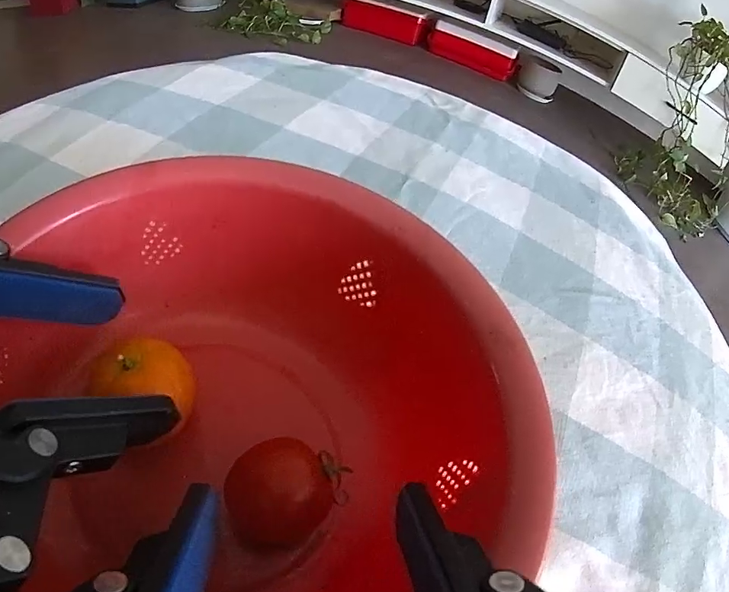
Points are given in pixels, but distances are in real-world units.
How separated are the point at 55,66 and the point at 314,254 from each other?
2.037 m

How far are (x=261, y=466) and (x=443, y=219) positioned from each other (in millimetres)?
171

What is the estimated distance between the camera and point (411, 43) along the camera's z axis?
205.2cm

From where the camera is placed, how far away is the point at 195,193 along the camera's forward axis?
0.156 m

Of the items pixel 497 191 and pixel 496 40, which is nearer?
pixel 497 191

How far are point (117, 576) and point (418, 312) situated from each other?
0.117 metres

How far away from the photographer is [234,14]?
200.7 cm

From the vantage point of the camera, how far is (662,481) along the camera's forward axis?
172 millimetres

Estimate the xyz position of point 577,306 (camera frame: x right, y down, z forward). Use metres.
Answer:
(0.112, 0.002, 0.228)

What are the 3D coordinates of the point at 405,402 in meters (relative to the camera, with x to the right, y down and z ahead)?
(0.014, 0.035, 0.151)

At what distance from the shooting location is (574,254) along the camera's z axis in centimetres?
25.6

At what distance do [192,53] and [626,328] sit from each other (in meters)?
1.907

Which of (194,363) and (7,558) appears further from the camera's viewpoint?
(194,363)

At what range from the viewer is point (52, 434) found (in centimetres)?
7.7

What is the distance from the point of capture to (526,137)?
0.350 meters

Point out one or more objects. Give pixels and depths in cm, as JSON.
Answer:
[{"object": "red bowl", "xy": [502, 344], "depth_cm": 13.6}, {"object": "checked cloth", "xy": [609, 305], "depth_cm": 23.5}, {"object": "tomato", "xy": [281, 492], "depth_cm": 11.8}, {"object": "orange", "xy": [144, 374], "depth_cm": 12.7}]

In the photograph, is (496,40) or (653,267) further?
(496,40)

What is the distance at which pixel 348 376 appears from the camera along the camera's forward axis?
16.3cm
